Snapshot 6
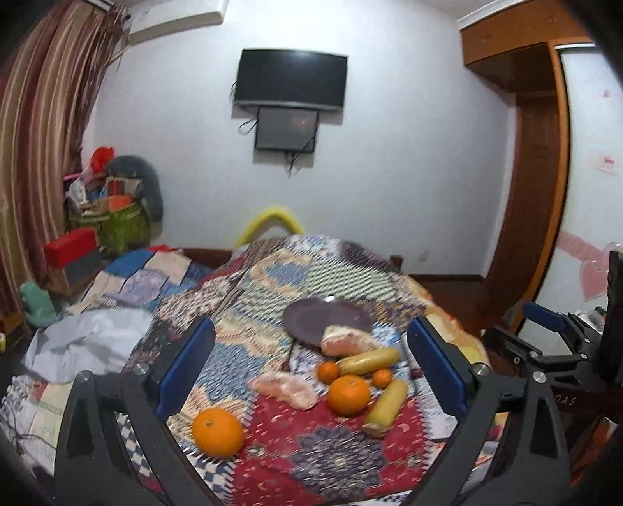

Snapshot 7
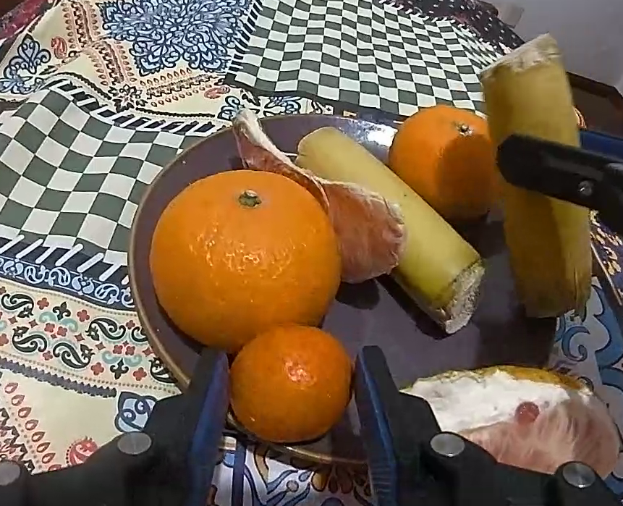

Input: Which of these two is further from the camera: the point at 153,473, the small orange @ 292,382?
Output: small orange @ 292,382
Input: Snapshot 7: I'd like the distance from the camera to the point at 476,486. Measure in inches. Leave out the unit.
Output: 2.6
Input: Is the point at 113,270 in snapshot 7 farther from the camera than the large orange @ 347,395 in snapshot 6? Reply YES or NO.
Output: NO
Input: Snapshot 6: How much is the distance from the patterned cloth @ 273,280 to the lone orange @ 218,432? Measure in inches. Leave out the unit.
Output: 18.2
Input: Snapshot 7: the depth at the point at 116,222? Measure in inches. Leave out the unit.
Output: 7.1
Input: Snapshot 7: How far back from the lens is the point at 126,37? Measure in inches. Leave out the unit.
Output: 10.5
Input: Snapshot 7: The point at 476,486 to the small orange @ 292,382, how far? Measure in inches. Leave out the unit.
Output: 2.2
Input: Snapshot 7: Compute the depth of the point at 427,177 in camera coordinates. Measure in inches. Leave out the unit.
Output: 7.8
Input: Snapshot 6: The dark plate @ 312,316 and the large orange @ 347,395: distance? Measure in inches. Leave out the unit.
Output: 9.7
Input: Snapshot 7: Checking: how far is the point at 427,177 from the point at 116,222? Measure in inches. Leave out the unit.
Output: 5.6
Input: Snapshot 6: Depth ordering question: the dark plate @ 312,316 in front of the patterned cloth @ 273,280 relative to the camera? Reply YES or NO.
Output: YES
